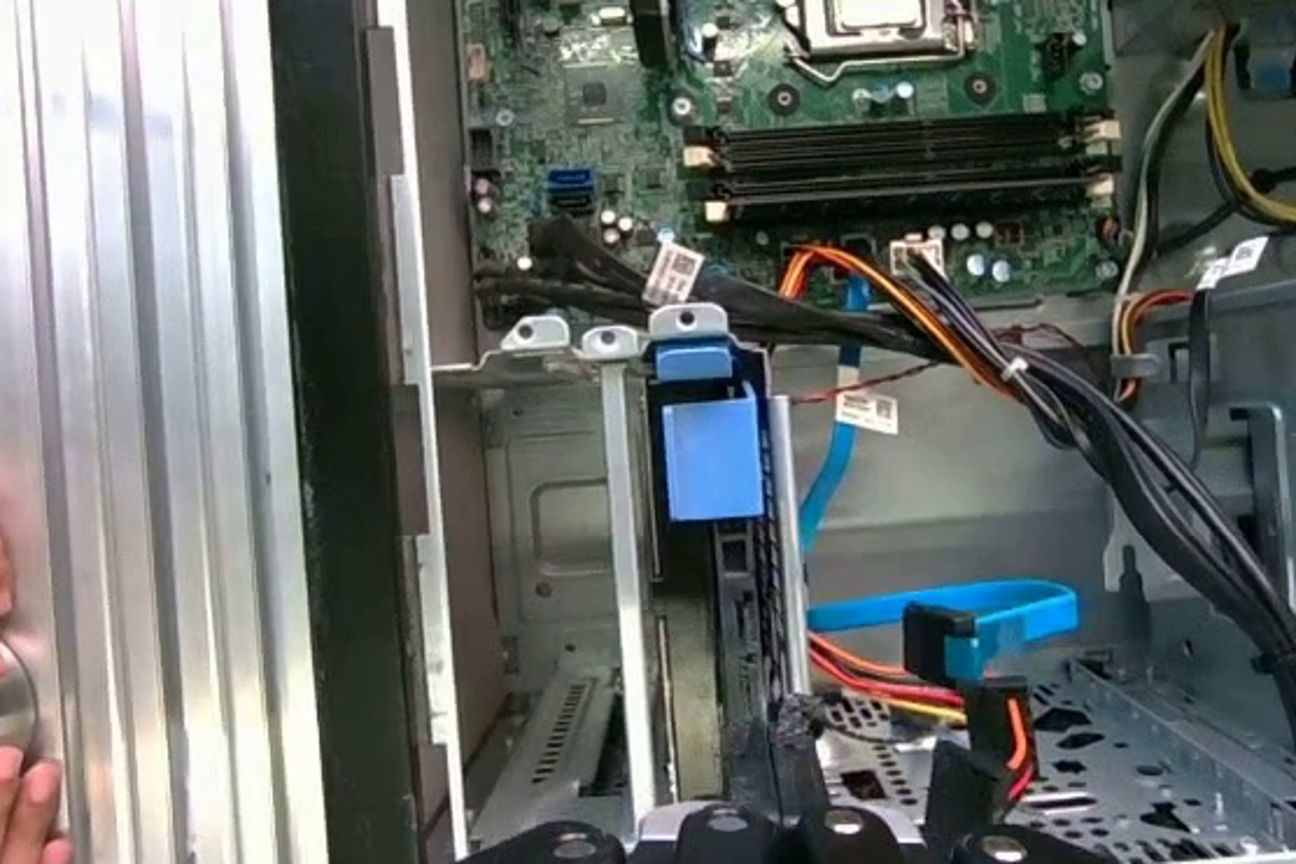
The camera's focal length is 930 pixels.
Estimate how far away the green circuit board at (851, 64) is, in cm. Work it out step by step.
Actual size: about 24.3 cm
Edges: (465, 64), (1108, 64)
Apparent size = 1108 - 465 = 643 px
Distance from the camera = focal length * actual size / apparent size = 930 * 24.3 / 643 = 35.1 cm
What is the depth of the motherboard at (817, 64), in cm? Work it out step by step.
Actual size: about 24.4 cm
Edges: (462, 64), (1108, 64)
Apparent size = 1108 - 462 = 646 px
Distance from the camera = focal length * actual size / apparent size = 930 * 24.4 / 646 = 35.1 cm
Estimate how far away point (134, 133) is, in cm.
35.9
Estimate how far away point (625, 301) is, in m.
0.286
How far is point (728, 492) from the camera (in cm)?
20.7
